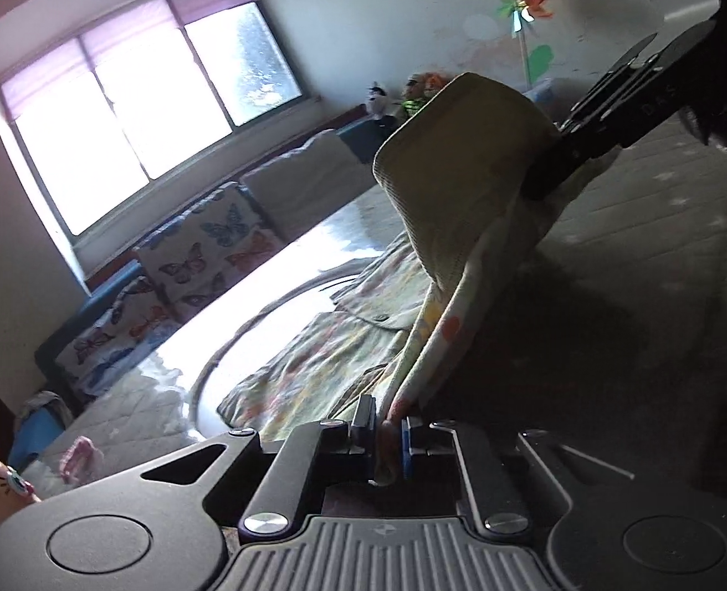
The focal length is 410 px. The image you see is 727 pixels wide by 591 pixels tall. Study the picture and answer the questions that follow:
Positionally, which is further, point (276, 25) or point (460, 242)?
point (276, 25)

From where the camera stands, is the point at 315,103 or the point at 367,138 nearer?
the point at 367,138

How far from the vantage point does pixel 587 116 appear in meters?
0.167

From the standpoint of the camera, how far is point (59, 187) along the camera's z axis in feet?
7.106

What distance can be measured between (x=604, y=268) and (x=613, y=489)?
27.4 centimetres

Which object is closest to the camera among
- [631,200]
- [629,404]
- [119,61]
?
[629,404]

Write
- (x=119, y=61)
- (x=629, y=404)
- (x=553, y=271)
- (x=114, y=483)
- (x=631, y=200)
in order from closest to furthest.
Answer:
(x=114, y=483), (x=629, y=404), (x=553, y=271), (x=631, y=200), (x=119, y=61)

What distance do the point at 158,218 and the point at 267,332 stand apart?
2394 mm

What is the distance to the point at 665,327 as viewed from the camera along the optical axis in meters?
0.209

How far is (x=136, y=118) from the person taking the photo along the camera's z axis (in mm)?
2396

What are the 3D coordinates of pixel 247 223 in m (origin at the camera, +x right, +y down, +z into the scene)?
(-0.569, -0.353, 1.937)

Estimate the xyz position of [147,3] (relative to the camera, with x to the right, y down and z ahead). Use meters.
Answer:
(-1.663, -2.196, 2.191)

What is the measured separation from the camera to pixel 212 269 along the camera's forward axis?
1832 millimetres

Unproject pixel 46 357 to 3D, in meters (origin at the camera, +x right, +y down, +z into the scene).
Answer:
(-1.543, 0.288, 1.541)

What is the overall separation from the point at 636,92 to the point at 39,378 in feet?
7.583

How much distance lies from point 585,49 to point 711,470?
6.061 feet

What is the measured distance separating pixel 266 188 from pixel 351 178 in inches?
17.96

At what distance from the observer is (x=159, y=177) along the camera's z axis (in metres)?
2.525

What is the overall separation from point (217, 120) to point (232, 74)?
401mm

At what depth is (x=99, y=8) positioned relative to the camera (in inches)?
77.58

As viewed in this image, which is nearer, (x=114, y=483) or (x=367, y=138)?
(x=114, y=483)

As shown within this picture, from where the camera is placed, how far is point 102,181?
92.37 inches

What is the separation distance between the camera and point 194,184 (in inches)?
101.00
